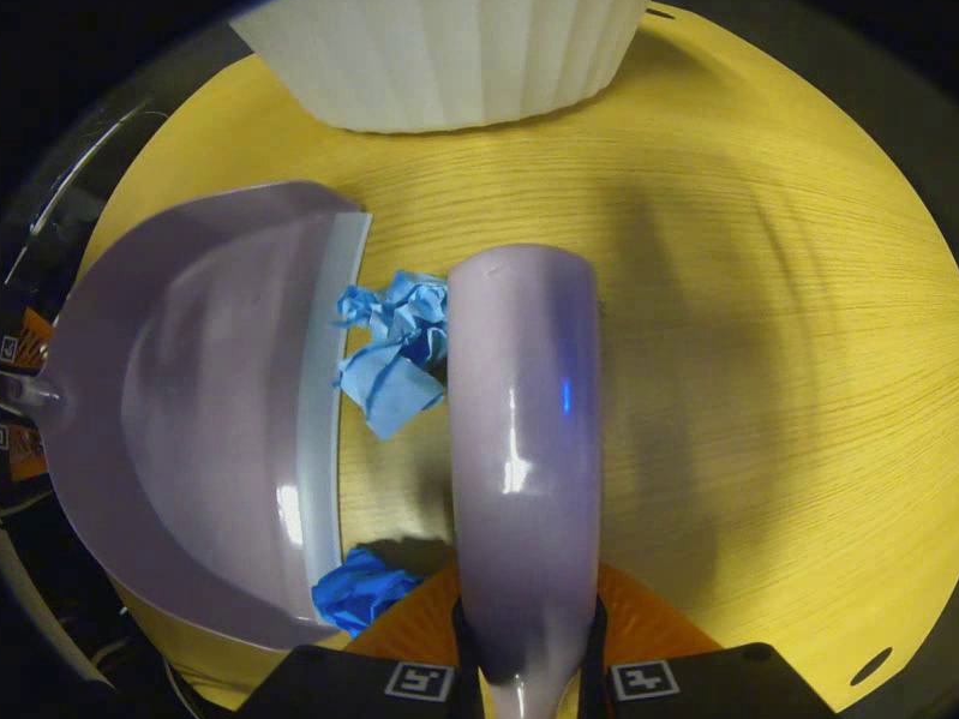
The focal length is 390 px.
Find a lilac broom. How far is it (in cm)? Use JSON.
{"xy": [520, 442], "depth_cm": 8.8}
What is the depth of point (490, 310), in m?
0.089
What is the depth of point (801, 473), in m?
0.154
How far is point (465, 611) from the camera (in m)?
0.101
